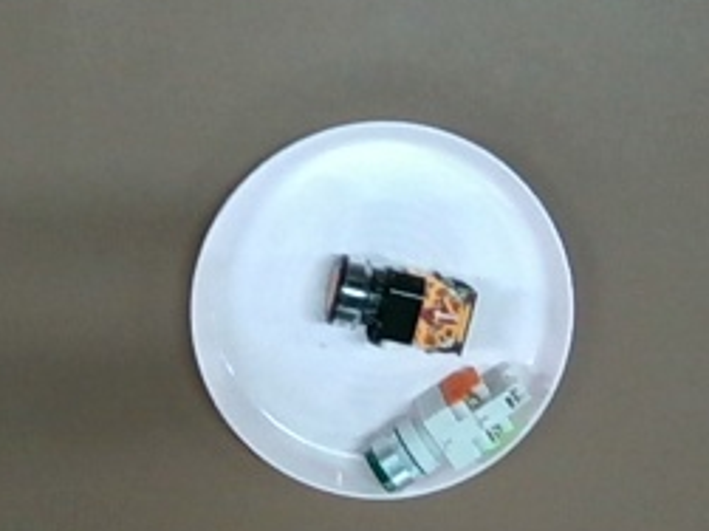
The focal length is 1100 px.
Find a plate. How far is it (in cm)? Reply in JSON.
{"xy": [408, 196], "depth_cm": 53.4}
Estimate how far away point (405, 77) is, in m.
0.534
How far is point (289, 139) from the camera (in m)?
0.537
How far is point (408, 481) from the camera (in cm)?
52.5
